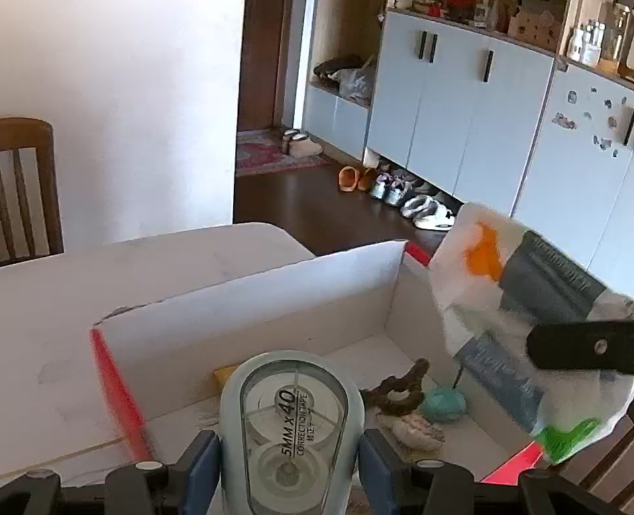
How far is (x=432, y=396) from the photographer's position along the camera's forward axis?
40.6 cm

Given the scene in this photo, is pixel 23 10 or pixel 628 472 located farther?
pixel 23 10

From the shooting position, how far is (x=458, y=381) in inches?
16.56

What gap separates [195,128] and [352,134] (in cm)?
165.2

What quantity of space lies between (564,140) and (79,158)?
1696 millimetres

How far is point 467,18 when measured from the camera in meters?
2.266

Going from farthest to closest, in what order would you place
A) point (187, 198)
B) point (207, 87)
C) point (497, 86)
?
point (497, 86), point (187, 198), point (207, 87)

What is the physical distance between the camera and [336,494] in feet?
0.427

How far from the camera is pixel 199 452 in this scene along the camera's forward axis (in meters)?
0.121

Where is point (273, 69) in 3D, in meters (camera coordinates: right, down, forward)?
(-0.268, -1.249, 3.105)

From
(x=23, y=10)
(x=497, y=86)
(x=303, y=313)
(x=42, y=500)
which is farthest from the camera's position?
(x=497, y=86)

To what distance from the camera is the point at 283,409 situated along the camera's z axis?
0.155 metres

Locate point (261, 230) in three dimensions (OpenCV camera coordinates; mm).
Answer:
(-73, -36, 653)

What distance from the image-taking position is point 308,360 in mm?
170

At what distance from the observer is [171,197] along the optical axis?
4.508ft

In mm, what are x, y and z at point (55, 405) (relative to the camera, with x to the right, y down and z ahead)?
(-222, 121, 366)

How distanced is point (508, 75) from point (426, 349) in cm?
182.4

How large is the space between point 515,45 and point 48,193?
1.803 meters

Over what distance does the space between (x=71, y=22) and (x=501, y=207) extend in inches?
70.97

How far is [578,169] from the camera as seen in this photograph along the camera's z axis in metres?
1.732

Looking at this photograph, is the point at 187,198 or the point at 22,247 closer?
the point at 22,247

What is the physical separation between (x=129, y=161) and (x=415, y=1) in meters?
1.899
